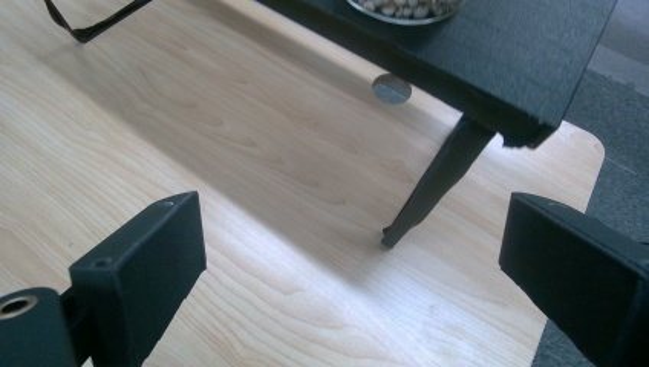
- Distance (the surface at (222, 277), the surface at (562, 165)) (centimeters): 37
- deeper object, the surface at (222, 277) vs the surface at (253, 146): surface at (253, 146)
- depth reading for the surface at (259, 72) (centimeters): 40
- the surface at (222, 84) vs the surface at (175, 184) closest: surface at (175, 184)
- Euclidean distance the surface at (222, 84) to the surface at (175, 184) (centimeters): 13
- sensor-to-surface at (562, 165) distance (centimeters): 36
- camera-to-surface at (348, 237) distance (centimeters): 31
- distance between the surface at (259, 72) and the surface at (348, 237) (centimeters): 22
